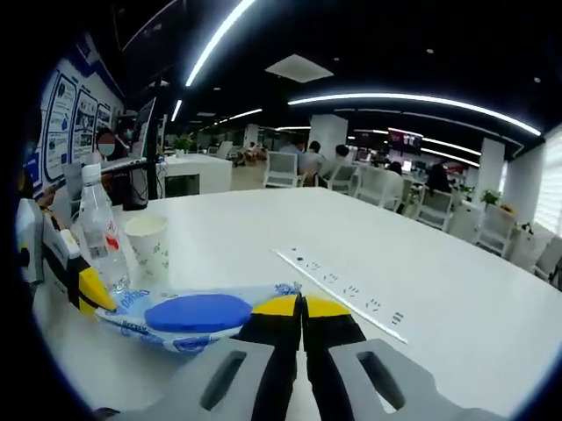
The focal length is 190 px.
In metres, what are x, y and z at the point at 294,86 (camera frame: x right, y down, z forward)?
(-0.018, -3.011, 3.683)

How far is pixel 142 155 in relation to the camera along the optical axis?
20.47 inches

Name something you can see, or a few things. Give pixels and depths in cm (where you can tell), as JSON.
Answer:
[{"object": "wipes pack", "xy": [195, 314]}, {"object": "long white power strip", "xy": [342, 290], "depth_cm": 27.7}, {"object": "table", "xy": [457, 342]}, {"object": "paper cup", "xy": [147, 248], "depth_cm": 18.9}, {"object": "clear water bottle", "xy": [98, 226]}]

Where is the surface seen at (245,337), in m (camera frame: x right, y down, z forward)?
(-0.022, 0.053, 0.066)

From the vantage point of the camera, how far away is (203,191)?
189.0 centimetres

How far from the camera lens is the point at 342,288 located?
280mm

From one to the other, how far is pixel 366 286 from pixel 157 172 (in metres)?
1.98

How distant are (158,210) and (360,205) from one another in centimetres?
81.6

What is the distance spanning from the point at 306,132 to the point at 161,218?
15.760ft

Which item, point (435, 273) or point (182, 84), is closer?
point (435, 273)

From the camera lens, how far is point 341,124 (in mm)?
4287

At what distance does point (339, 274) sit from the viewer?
321 millimetres

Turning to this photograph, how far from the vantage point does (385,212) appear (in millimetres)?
784

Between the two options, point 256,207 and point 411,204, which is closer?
point 256,207

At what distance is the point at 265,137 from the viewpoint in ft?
15.06

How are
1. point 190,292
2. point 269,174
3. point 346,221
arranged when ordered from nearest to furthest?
point 190,292 < point 346,221 < point 269,174

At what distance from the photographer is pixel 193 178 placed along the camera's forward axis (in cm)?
185.1

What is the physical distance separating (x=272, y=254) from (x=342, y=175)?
245.9cm
